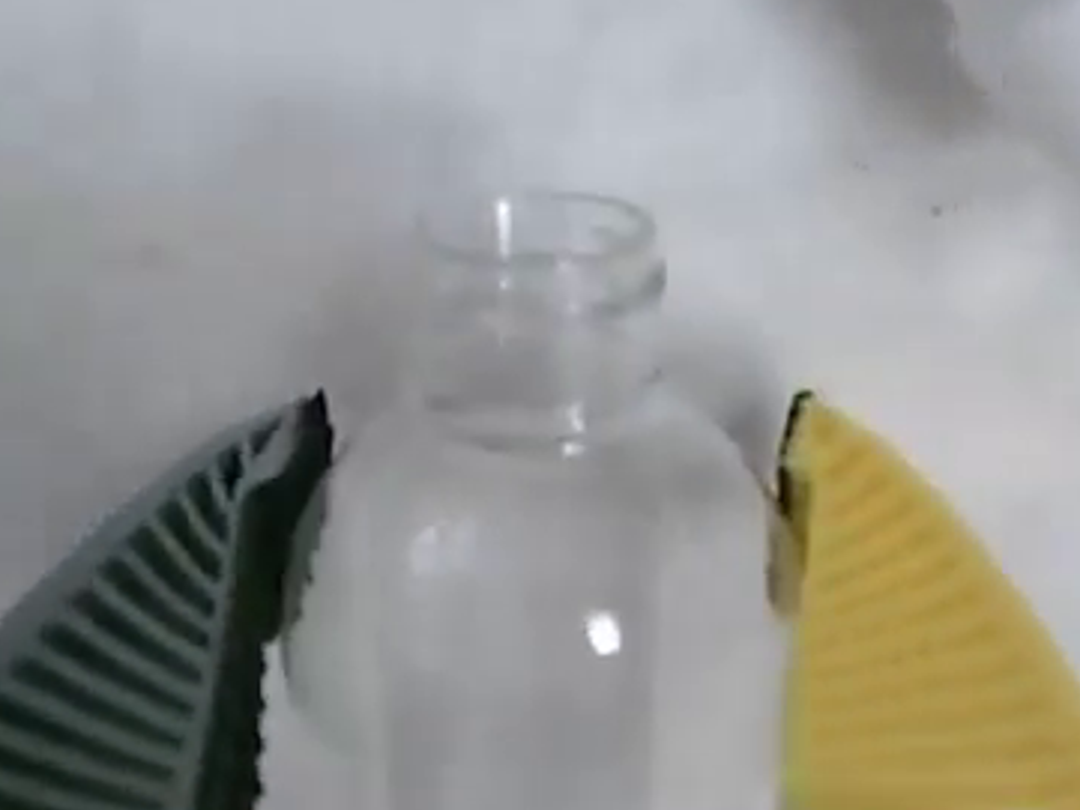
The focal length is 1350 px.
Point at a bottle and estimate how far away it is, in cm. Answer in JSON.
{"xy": [540, 644], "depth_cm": 10.2}
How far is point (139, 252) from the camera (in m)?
0.126
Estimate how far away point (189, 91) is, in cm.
12.2
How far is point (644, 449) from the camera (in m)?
0.109
